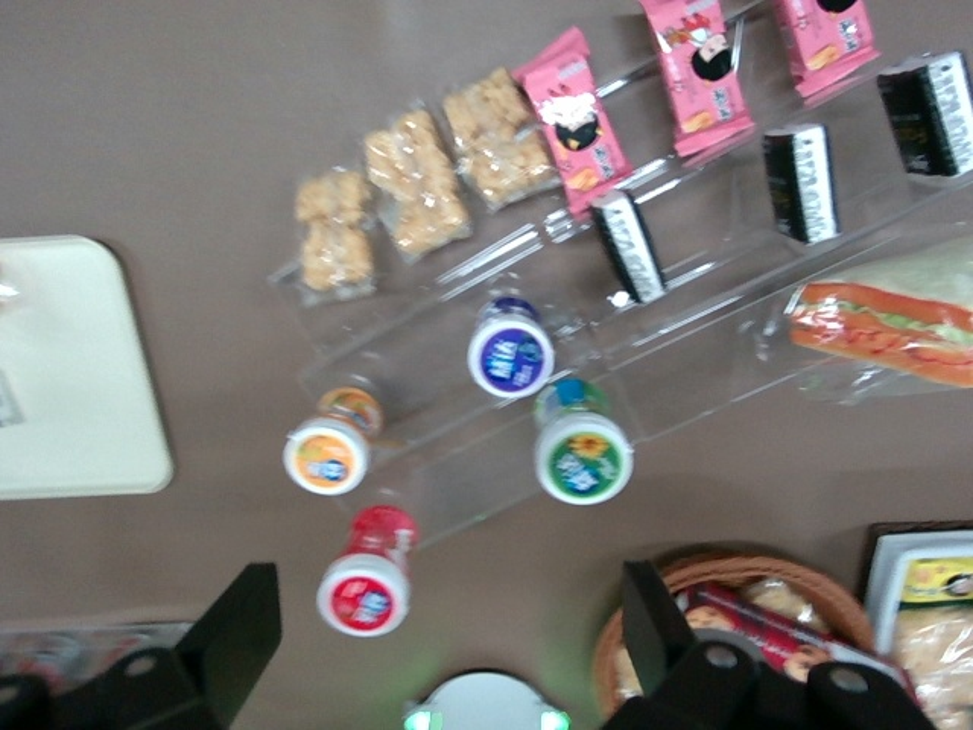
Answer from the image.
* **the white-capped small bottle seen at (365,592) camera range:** 377 mm.
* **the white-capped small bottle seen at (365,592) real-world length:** 92 mm.
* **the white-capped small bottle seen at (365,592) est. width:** 52 mm.
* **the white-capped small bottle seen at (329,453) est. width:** 54 mm.
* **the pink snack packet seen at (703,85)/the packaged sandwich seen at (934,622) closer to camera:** The pink snack packet.
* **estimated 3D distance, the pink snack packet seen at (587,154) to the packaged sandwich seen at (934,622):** 610 mm.
